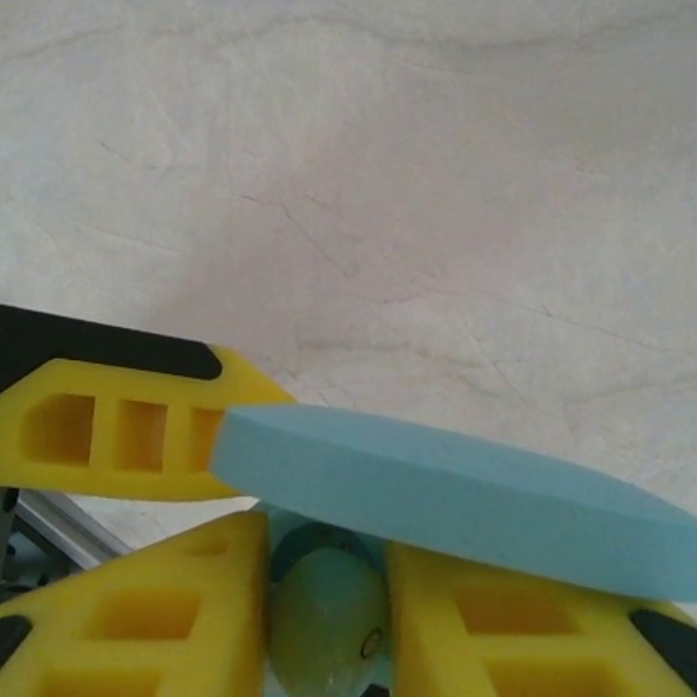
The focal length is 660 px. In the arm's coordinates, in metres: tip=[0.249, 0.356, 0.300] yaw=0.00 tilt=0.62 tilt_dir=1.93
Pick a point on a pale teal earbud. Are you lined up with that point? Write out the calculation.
Pale teal earbud: at (330, 630)
Where the gripper would land if lowered straight down: (324, 544)
Offset right in the image ≈ 0.004 m
Offset up in the image ≈ -0.007 m
Image right, in the arm's axes = (cos(yaw), sin(yaw)) = (cos(0.00), sin(0.00)) = (1.000, 0.000)
Image up, in the arm's axes = (-sin(yaw), cos(yaw)) = (0.000, 1.000)
Move = offset right × image right + offset up × image up = 0.004 × (1.000, 0.000) + (-0.007) × (0.000, 1.000) = (0.004, -0.007) m
New position = tip + move = (0.249, 0.356) + (0.004, -0.007) = (0.253, 0.349) m
Length of the move = √(0.004² + (-0.007)²) = 0.008 m
Lined up (within 0.02 m)? 0.008 < 0.02, so yes
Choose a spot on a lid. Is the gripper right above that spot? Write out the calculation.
Lid: at (457, 495)
Where the gripper would land if lowered straight down: (324, 544)
Offset right in the image ≈ 0.020 m
Offset up in the image ≈ 0.012 m
Image right, in the arm's axes = (cos(yaw), sin(yaw)) = (cos(0.00), sin(0.00)) = (1.000, 0.000)
Image up, in the arm's axes = (-sin(yaw), cos(yaw)) = (0.000, 1.000)
Move = offset right × image right + offset up × image up = 0.020 × (1.000, 0.000) + 0.012 × (0.000, 1.000) = (0.020, 0.012) m
New position = tip + move = (0.249, 0.356) + (0.020, 0.012) = (0.269, 0.368) m
Length of the move = √(0.020² + 0.012²) = 0.023 m
Lined up (within 0.02 m)? 0.023 ≥ 0.02, so no
